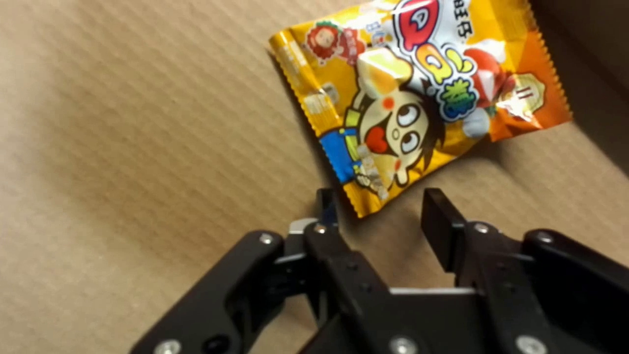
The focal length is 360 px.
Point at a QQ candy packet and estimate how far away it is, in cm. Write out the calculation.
Location: (417, 89)
Edges: (312, 129), (535, 23)
Apparent size = √((535 - 312)² + (129 - 23)²) = 247 px
True size ≈ 11.0 cm
Depth = focal length × true size / apparent size = 360 × 11.0 / 247 = 16.0 cm
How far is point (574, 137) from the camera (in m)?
0.188
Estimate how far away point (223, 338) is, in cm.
8.1
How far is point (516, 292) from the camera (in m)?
0.087
